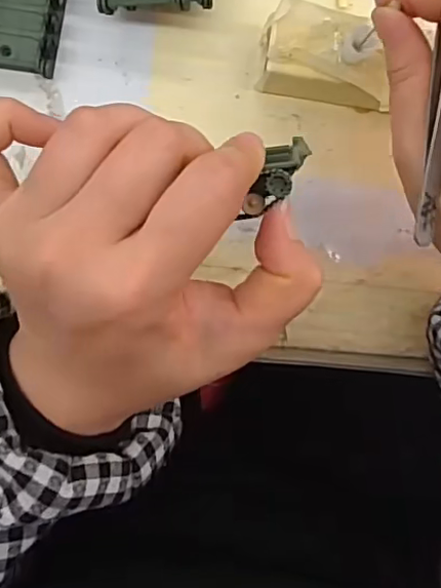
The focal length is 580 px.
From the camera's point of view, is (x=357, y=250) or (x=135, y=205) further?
(x=357, y=250)

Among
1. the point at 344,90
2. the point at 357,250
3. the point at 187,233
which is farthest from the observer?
the point at 357,250

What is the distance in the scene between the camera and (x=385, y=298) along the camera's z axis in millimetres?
292

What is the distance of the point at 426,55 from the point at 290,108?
94 mm

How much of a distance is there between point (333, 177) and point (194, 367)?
0.454 feet

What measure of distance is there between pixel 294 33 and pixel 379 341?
155 millimetres

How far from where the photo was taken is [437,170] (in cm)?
20.1

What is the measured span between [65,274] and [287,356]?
0.506ft

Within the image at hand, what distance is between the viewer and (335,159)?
28.5 cm

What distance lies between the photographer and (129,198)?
16.3 cm

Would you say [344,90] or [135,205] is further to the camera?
[344,90]

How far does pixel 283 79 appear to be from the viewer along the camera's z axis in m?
0.253

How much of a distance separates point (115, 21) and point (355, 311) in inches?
7.47

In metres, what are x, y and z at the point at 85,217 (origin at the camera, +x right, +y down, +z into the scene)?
(-0.038, -0.022, 0.164)

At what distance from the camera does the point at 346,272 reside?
290 mm

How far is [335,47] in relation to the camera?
0.820 feet

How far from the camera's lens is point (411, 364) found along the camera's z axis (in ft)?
0.976

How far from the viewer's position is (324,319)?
0.290 metres

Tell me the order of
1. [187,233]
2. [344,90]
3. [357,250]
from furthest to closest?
1. [357,250]
2. [344,90]
3. [187,233]

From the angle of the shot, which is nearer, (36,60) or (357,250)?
(36,60)

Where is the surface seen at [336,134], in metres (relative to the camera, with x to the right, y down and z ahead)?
(0.060, -0.082, 0.285)

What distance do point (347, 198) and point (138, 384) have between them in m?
0.151

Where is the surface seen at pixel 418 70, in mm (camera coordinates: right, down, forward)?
(74, -83, 202)
